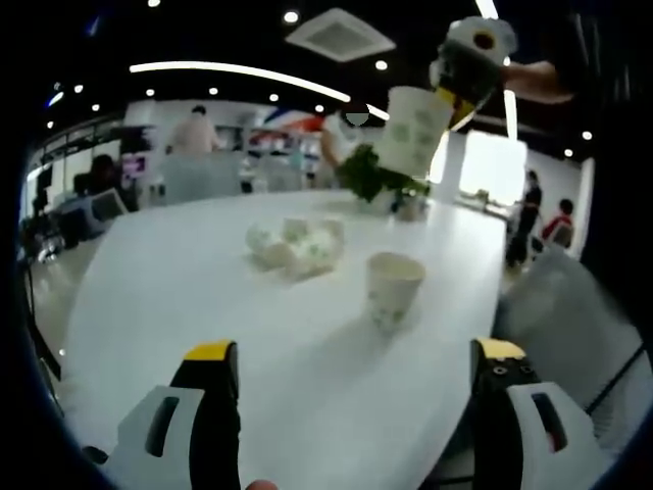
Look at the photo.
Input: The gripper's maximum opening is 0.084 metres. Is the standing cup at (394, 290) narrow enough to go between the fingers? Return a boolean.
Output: true
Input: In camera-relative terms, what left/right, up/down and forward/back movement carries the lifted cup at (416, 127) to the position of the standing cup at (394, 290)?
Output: left by 0.010 metres, then down by 0.152 metres, then forward by 0.069 metres
